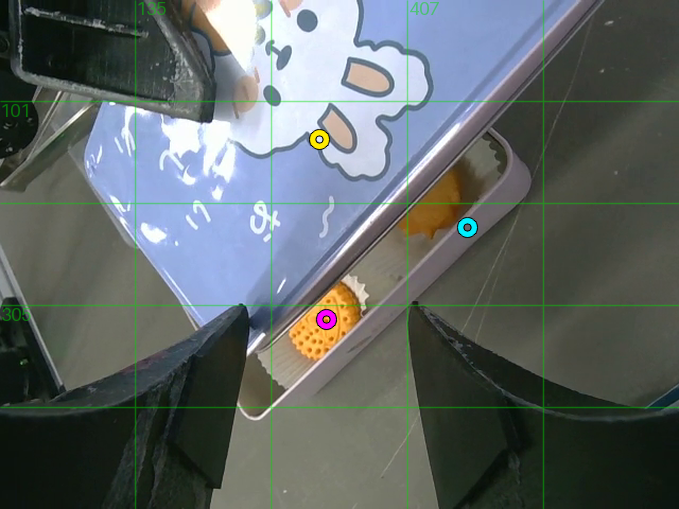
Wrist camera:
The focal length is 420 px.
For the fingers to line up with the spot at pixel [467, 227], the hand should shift 2.3 inches right.
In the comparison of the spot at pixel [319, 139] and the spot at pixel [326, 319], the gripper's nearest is the spot at pixel [319, 139].
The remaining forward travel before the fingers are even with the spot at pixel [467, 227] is 1.8 inches.
